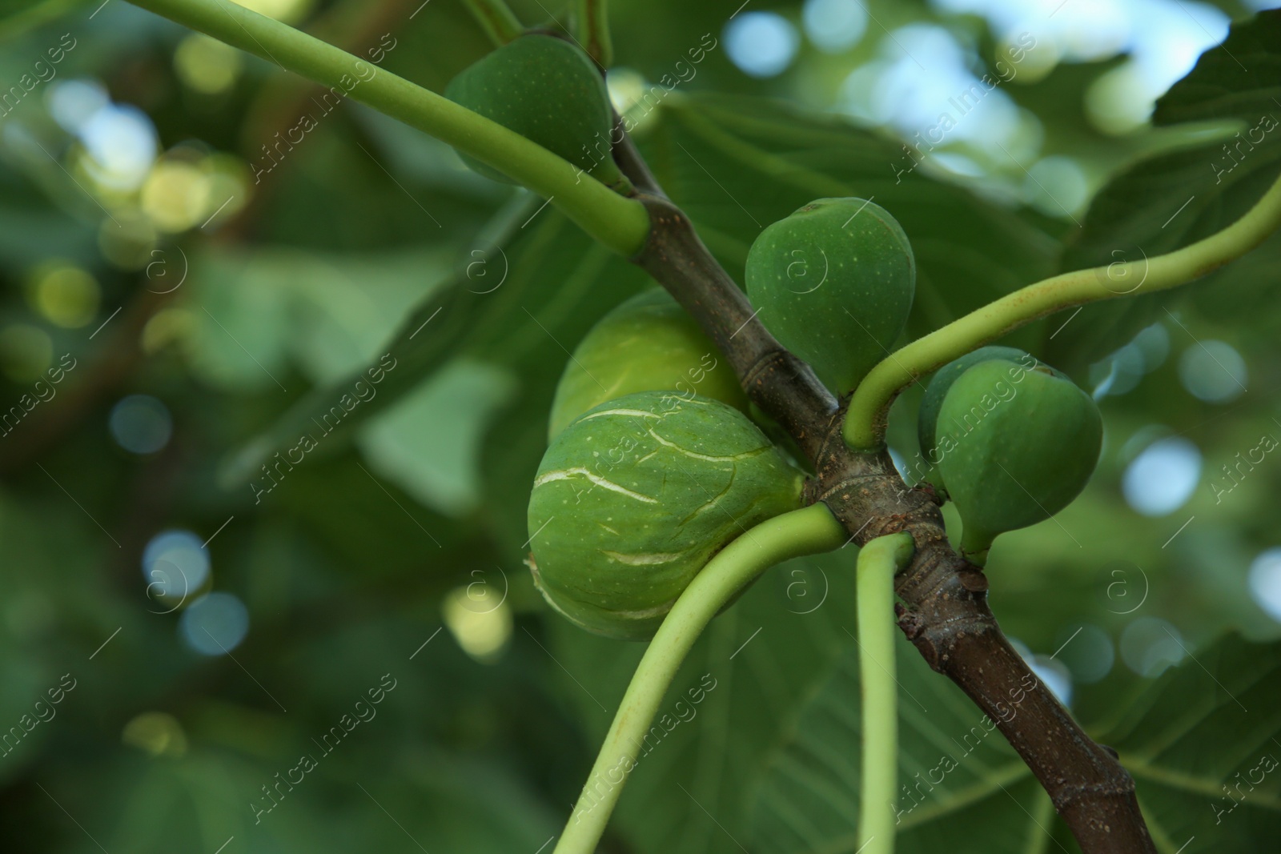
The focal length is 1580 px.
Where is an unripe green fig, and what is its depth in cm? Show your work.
Location: (647, 505)
Opposite edges: (540, 589), (755, 425)
Size in the image = sqrt((755 - 540)^2 + (589 - 425)^2) = 270 px
Real size: about 4.5 cm
Depth = focal length * real size / size in the image = 1580 * 4.5 / 270 = 26.3 cm
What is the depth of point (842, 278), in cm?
25.8
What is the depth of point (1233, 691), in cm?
29.3
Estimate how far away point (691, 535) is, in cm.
26.0
